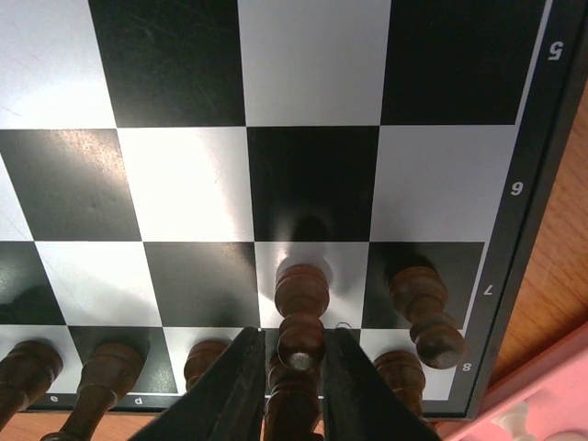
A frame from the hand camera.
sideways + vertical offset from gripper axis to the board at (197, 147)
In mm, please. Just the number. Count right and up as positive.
(-25, 50)
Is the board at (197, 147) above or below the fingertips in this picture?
above
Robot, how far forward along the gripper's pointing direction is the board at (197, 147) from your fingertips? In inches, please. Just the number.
0.6
